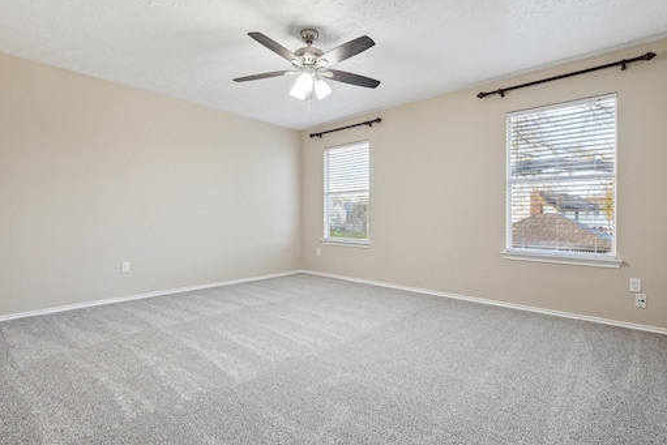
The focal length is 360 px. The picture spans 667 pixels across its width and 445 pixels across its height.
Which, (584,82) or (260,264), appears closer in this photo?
(584,82)

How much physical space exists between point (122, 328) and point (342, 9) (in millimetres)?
3233

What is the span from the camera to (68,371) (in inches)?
91.0

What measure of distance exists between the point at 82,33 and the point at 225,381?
3.03 meters

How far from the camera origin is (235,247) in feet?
17.5

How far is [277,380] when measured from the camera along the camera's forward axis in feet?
7.37

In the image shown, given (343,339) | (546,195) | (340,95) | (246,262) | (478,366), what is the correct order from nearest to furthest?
1. (478,366)
2. (343,339)
3. (546,195)
4. (340,95)
5. (246,262)

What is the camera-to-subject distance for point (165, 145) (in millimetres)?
4483

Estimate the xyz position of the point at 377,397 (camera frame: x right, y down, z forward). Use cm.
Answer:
(25, 98, 206)

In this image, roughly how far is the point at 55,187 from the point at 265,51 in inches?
102

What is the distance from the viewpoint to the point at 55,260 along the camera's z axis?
3653mm

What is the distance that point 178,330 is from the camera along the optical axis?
3.13m

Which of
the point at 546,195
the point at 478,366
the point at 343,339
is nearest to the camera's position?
the point at 478,366

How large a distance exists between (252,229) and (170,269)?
4.52 feet

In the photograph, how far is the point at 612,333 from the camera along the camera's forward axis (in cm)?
317

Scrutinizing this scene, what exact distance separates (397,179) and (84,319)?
13.0ft

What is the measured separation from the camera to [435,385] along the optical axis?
2.21m

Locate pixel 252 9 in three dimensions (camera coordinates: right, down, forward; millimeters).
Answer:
(-596, -1561, 2569)

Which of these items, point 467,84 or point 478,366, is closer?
point 478,366

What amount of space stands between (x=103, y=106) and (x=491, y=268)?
4.76 metres

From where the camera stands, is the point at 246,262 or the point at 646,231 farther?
the point at 246,262

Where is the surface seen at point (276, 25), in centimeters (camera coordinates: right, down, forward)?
(-46, -156, 278)

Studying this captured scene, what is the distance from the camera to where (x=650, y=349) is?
2826 millimetres
